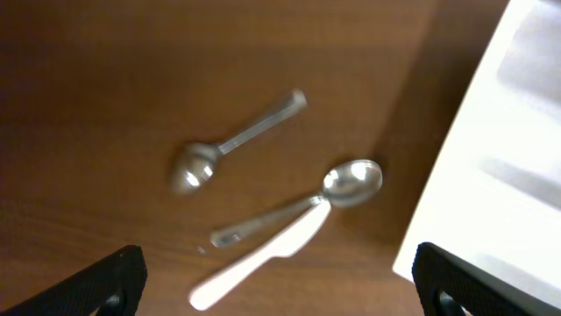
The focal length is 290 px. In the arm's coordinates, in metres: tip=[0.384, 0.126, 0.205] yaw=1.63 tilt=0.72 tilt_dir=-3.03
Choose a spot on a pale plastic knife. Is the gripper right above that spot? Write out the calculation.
Pale plastic knife: at (287, 242)
Going straight down, the gripper lands at: (288, 243)
Gap right in the image ~ -0.002 m
Gap up in the image ~ 0.000 m
Image right, in the arm's axes = (cos(yaw), sin(yaw)) = (cos(1.63), sin(1.63)) = (-0.059, 0.998)
Image up, in the arm's axes = (-sin(yaw), cos(yaw)) = (-0.998, -0.059)
Move = gap right * image right + gap up * image up = -0.002 * (-0.059, 0.998) + 0.000 * (-0.998, -0.059) = (0.000, -0.002) m
Target = tip + move = (0.384, 0.126) + (0.000, -0.002) = (0.384, 0.124) m
Length of the move = sqrt(0.000**2 + (-0.002)**2) = 0.002 m
Lined up (within 0.02 m)? 0.002 < 0.02, so yes
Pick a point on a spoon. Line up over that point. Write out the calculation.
Spoon: at (353, 180)
Going straight down, the gripper lands at: (288, 243)
Gap right in the image ~ 0.071 m
Gap up in the image ~ 0.067 m
Image right, in the arm's axes = (cos(yaw), sin(yaw)) = (cos(1.63), sin(1.63)) = (-0.059, 0.998)
Image up, in the arm's axes = (-sin(yaw), cos(yaw)) = (-0.998, -0.059)
Move = gap right * image right + gap up * image up = 0.071 * (-0.059, 0.998) + 0.067 * (-0.998, -0.059) = (-0.071, 0.067) m
Target = tip + move = (0.384, 0.126) + (-0.071, 0.067) = (0.313, 0.193) m
Length of the move = sqrt((-0.071)**2 + 0.067**2) = 0.098 m
Lined up before moving (within 0.02 m)? 0.098 >= 0.02, so no
